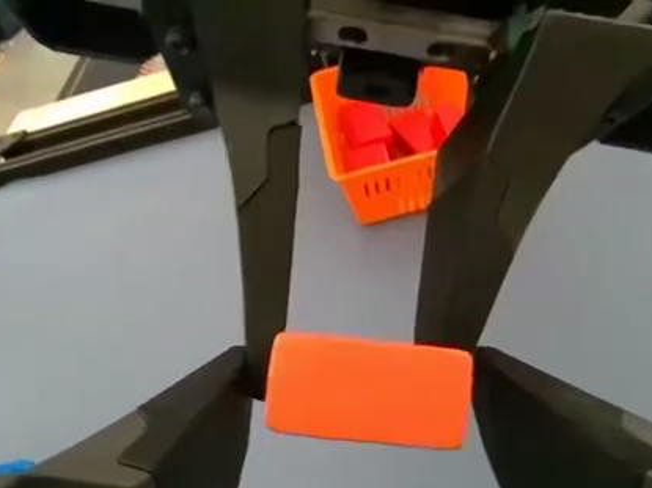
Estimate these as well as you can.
In the gripper frame, the vertical correction needed to align with the red block at 362,116 is 4 centimetres up.
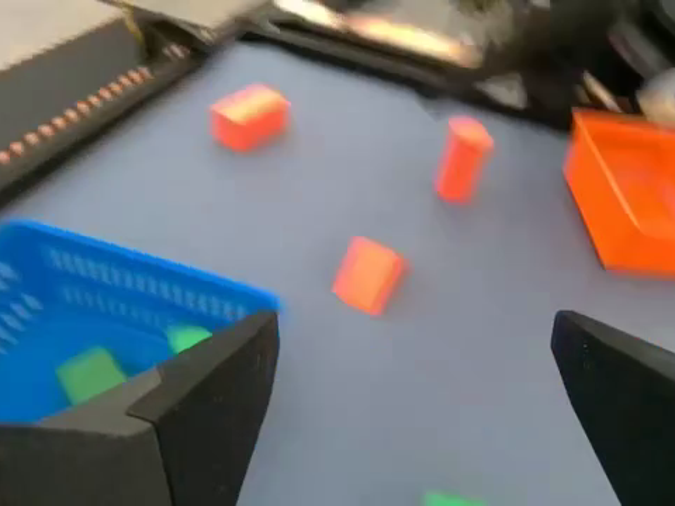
In the gripper frame, the vertical correction needed to align with the small green block at 90,374 is 8 centimetres down.
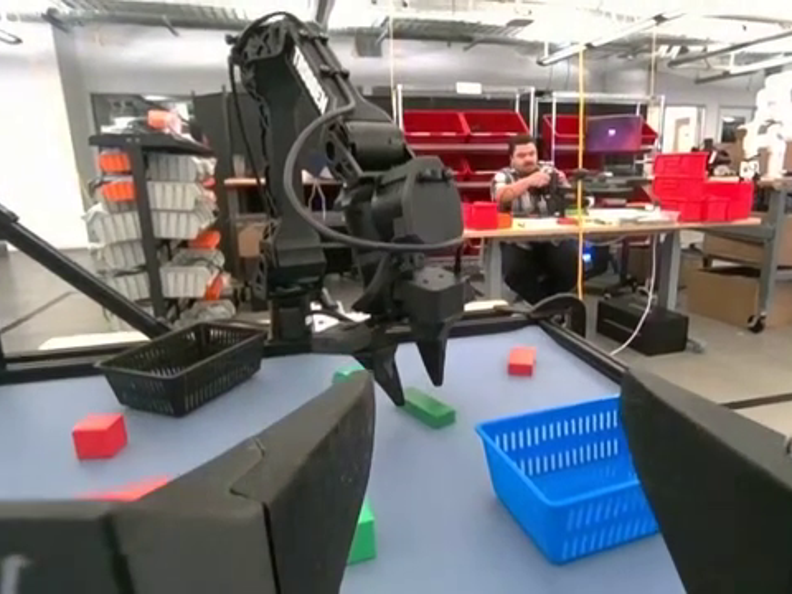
In the gripper frame, the vertical correction needed to align with the green block at 423,406 is 23 centimetres down.
